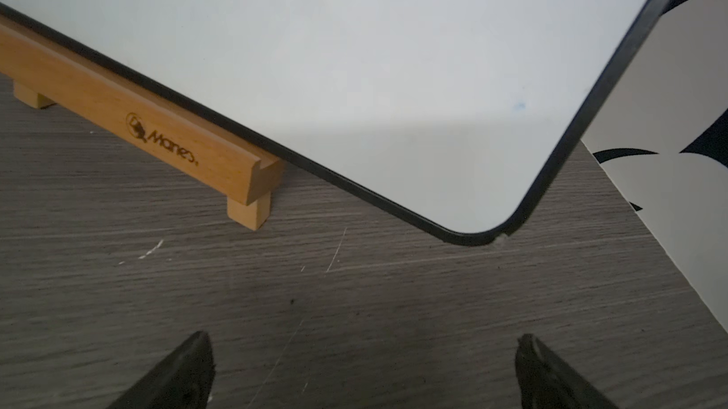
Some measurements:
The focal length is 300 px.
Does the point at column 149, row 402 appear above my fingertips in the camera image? No
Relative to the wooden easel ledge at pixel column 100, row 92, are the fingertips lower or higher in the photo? Lower
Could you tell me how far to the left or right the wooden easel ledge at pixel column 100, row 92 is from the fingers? 13.0 centimeters to the left
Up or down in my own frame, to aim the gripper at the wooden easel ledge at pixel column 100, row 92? Up
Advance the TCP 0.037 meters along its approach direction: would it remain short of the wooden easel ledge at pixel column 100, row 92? Yes
